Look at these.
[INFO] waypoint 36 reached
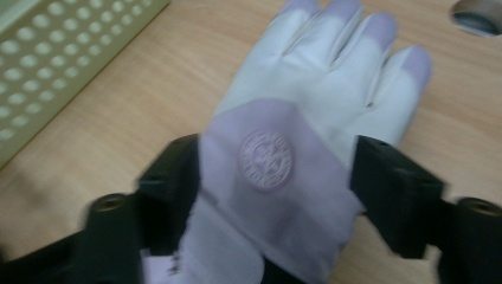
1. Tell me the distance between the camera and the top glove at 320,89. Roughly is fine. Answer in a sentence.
The depth at the top glove at 320,89 is 14 centimetres.
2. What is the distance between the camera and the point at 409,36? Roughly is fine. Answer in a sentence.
Along the camera's viewing axis, the point at 409,36 is 23 centimetres out.
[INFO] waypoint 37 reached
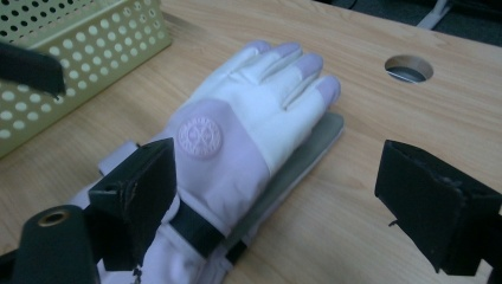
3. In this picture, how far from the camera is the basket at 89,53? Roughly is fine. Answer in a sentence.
From where the picture was taken, the basket at 89,53 is about 29 centimetres away.
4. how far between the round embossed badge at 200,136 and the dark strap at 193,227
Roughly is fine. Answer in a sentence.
The 3D distance between the round embossed badge at 200,136 and the dark strap at 193,227 comes to 6 centimetres.
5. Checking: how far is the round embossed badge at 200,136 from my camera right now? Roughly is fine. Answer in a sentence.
The distance between the lens and the round embossed badge at 200,136 is 17 centimetres.
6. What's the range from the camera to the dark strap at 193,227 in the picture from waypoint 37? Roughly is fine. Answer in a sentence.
The camera's distance to the dark strap at 193,227 in the picture from waypoint 37 comes out to 14 centimetres.
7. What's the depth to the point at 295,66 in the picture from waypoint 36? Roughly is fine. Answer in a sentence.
The point at 295,66 in the picture from waypoint 36 appears at a camera distance of 15 centimetres.
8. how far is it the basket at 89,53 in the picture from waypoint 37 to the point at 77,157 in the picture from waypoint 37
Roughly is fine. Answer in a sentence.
The straight-line distance between the basket at 89,53 in the picture from waypoint 37 and the point at 77,157 in the picture from waypoint 37 is 12 centimetres.
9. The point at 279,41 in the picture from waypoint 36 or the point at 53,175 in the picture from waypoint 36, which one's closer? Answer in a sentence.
The nearer to the camera, of the point at 53,175 in the picture from waypoint 36 and the point at 279,41 in the picture from waypoint 36, is the point at 279,41 in the picture from waypoint 36.
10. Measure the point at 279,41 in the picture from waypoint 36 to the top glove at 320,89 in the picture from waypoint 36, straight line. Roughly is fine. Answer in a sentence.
distance from the point at 279,41 in the picture from waypoint 36 to the top glove at 320,89 in the picture from waypoint 36 is roughly 5 centimetres
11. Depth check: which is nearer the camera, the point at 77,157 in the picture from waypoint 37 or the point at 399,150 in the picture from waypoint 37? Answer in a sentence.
Between the point at 399,150 in the picture from waypoint 37 and the point at 77,157 in the picture from waypoint 37, the nearer to the camera turns out to be the point at 399,150 in the picture from waypoint 37.
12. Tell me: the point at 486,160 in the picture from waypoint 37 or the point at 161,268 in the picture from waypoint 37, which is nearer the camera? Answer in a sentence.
Comparing how far the point at 486,160 in the picture from waypoint 37 and the point at 161,268 in the picture from waypoint 37 are from the camera, the nearer is the point at 161,268 in the picture from waypoint 37.
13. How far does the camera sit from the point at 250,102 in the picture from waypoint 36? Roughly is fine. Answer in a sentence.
From the lens, the point at 250,102 in the picture from waypoint 36 is about 14 centimetres away.
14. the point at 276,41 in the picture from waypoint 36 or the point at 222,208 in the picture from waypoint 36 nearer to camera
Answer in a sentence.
Of the point at 276,41 in the picture from waypoint 36 and the point at 222,208 in the picture from waypoint 36, nearest the camera position is the point at 222,208 in the picture from waypoint 36.
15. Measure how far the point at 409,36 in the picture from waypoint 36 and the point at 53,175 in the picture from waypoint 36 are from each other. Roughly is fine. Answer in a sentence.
A string stretched from the point at 409,36 in the picture from waypoint 36 to the point at 53,175 in the picture from waypoint 36 would measure 34 centimetres.
